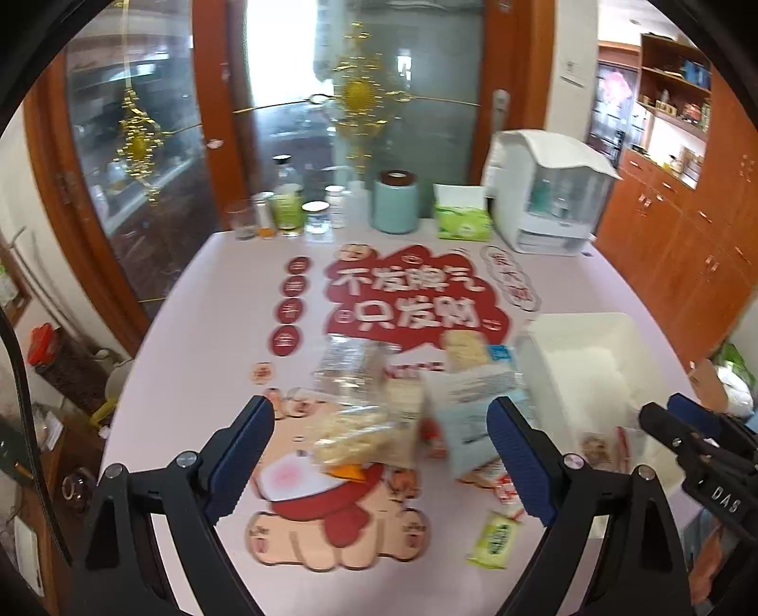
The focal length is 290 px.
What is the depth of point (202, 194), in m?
0.800
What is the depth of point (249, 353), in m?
0.432
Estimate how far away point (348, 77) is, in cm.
48.5
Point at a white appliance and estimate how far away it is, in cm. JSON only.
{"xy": [548, 182], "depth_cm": 50.7}
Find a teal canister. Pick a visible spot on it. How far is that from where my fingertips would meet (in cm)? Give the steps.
Where the fingertips would meet: pixel (376, 397), depth ≈ 13.1 cm
Teal canister: pixel (396, 191), depth ≈ 59.6 cm
Ahead = object depth - fingertip depth = 59.6 - 13.1 = 46.5 cm
Right of the fingertips ≈ 4.2 cm
Down from the fingertips ≈ -32.2 cm
Distance = √(ahead² + right² + down²) = √(46.5² + 4.2² + (-32.2)²) = 56.7 cm
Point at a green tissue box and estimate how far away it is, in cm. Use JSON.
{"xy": [459, 223], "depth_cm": 63.3}
